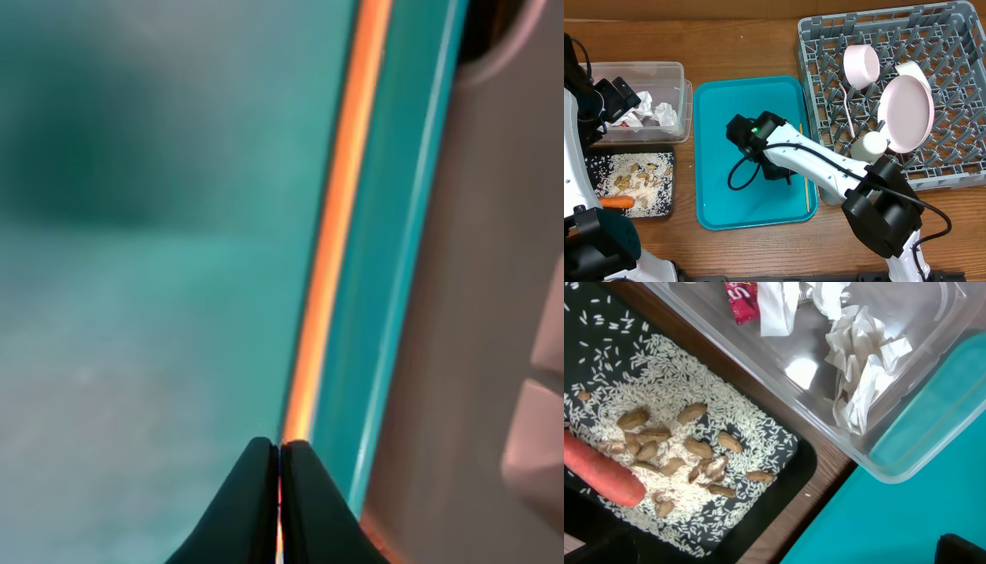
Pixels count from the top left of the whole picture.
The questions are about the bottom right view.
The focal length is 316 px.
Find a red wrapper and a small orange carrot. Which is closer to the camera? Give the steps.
Red wrapper: at (744, 299), depth ≈ 22.7 cm
Small orange carrot: at (573, 456), depth ≈ 26.2 cm
Depths: 22.7 < 26.2
Closer: red wrapper
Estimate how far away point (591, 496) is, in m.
0.294
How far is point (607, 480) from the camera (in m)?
0.268
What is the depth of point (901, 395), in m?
0.296
